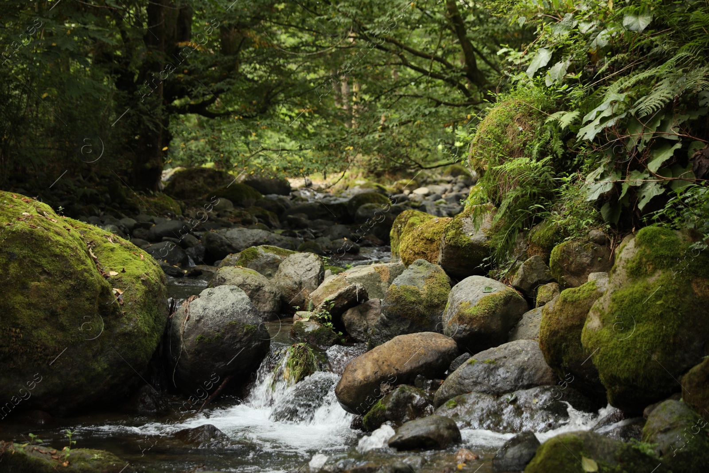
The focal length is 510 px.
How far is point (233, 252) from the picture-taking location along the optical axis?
439 inches

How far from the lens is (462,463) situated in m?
3.69

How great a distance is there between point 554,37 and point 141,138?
1280cm

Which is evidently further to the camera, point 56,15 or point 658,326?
point 56,15

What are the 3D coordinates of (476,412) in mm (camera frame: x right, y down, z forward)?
(1085, 1573, 4512)

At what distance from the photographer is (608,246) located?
16.9 ft

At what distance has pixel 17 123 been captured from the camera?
10.5 metres

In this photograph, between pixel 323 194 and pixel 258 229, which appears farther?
pixel 323 194

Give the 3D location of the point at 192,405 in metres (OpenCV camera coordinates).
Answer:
(-1.78, 1.86, 5.55)

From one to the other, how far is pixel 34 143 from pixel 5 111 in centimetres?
120

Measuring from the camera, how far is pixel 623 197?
468 cm

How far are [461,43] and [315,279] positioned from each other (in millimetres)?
6929

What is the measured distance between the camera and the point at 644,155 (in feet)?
14.8

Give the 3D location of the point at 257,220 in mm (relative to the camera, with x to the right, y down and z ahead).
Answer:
(-3024, -512, 15805)

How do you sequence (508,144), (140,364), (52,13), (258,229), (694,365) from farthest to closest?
1. (258,229)
2. (52,13)
3. (508,144)
4. (140,364)
5. (694,365)

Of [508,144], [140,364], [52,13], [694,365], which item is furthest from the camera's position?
[52,13]

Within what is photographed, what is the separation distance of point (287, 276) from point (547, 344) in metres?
4.81

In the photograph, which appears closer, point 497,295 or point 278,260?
point 497,295

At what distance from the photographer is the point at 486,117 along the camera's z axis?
264 inches

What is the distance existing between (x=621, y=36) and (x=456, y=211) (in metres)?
12.7

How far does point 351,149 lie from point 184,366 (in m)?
7.99

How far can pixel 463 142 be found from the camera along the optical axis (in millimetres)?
9406

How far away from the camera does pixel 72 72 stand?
38.8 ft
